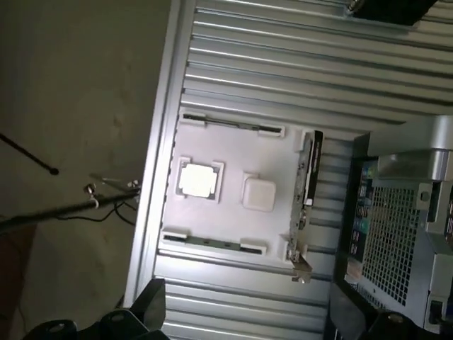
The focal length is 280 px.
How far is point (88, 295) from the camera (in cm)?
128.0
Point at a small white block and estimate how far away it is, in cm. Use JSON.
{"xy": [258, 197], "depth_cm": 25.8}
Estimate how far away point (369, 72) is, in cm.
40.5
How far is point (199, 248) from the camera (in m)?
0.39
